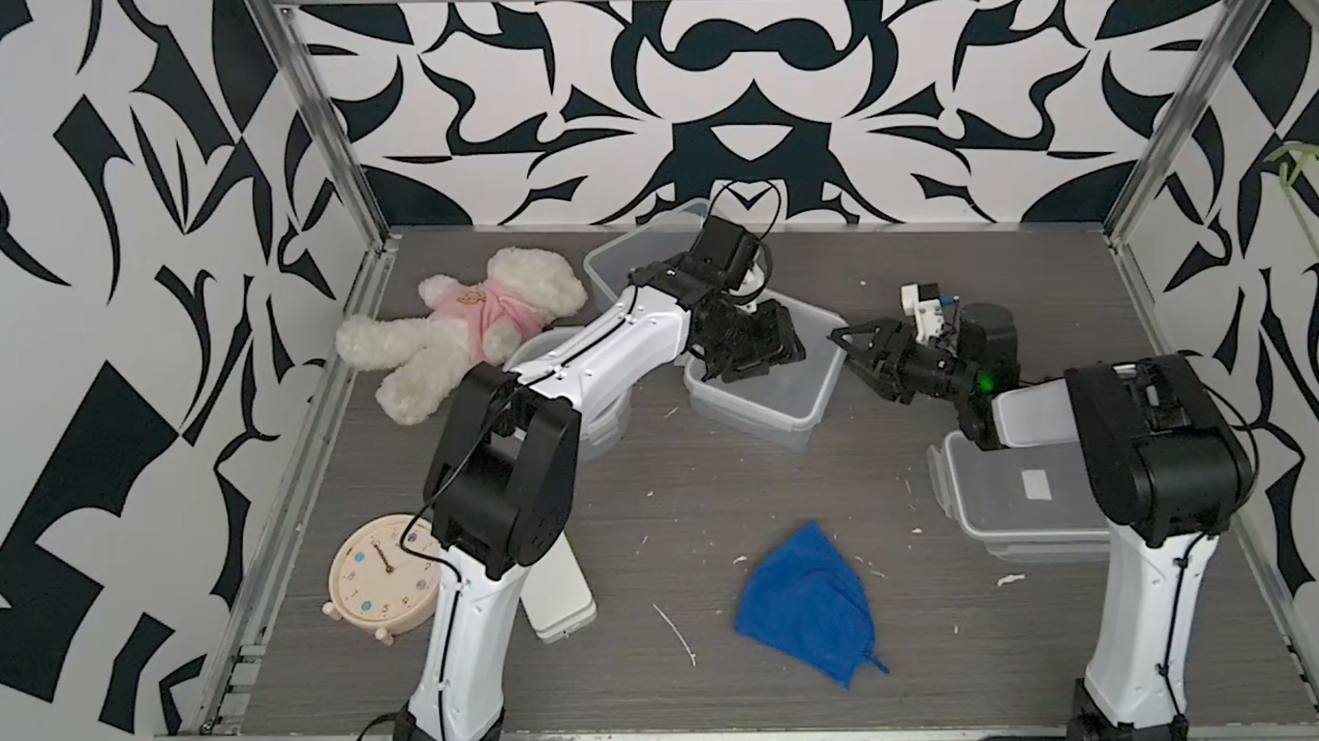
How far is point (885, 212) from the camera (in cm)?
125.7
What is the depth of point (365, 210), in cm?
120.0
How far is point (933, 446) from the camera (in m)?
0.973
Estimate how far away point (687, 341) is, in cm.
71.6
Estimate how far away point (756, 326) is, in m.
0.852
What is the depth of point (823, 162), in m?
1.176
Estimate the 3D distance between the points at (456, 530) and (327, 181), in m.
0.766
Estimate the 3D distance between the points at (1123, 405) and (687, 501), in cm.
51.2
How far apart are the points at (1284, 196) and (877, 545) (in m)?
0.613
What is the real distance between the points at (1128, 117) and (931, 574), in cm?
71.2
